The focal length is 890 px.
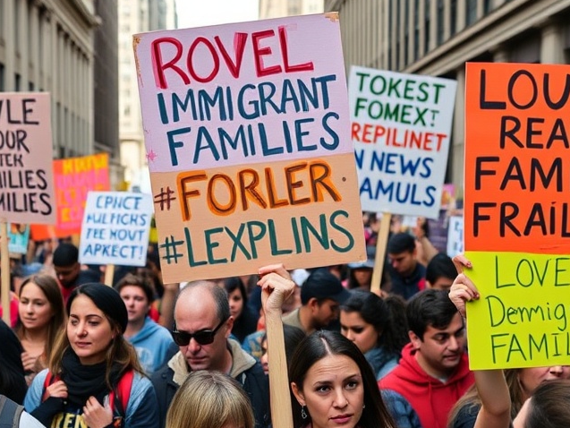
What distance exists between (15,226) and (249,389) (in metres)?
8.60

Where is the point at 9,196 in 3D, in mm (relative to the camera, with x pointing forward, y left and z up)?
(7028, 2186, 138)

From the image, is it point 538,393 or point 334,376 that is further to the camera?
point 334,376

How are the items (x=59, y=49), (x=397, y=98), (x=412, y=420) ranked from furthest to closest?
(x=59, y=49), (x=397, y=98), (x=412, y=420)

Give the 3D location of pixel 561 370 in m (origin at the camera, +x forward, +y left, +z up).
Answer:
(4.05, -1.26, -0.71)

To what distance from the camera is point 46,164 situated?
708 centimetres

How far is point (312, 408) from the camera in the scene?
3.46m

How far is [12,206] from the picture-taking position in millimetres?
7005

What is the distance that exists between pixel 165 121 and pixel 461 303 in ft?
4.66

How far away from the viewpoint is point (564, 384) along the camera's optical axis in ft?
8.58

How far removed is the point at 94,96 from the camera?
77.0 metres

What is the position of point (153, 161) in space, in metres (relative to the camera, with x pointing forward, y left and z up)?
(3.64, 0.54, 0.21)

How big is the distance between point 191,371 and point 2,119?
3.70 meters

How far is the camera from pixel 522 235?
337cm

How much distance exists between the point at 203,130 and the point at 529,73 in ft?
4.32

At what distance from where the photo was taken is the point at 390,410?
4038mm

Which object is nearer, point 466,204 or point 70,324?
point 466,204

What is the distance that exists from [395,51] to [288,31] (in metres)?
47.4

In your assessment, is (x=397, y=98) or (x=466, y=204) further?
(x=397, y=98)

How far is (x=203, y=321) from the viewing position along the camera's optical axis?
428cm

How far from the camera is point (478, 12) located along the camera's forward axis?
103 ft

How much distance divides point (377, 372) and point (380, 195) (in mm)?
2064

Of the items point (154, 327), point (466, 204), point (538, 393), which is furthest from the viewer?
point (154, 327)
